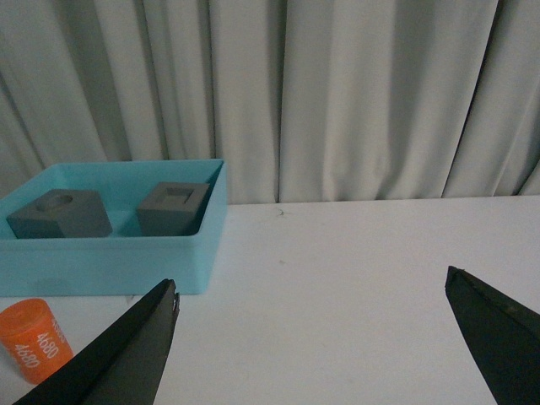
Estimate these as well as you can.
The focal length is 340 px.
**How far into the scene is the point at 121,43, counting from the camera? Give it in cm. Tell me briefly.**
The point at 121,43 has a depth from the camera of 48.7 cm.

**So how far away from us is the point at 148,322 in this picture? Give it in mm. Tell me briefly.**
From the lens, the point at 148,322 is about 80 mm away.

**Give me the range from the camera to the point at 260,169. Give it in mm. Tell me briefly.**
The distance between the lens and the point at 260,169 is 618 mm.

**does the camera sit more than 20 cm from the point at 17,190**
yes

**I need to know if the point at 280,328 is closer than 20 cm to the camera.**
no

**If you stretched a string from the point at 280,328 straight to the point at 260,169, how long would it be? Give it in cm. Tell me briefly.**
The 3D distance between the point at 280,328 and the point at 260,169 comes to 30.3 cm.

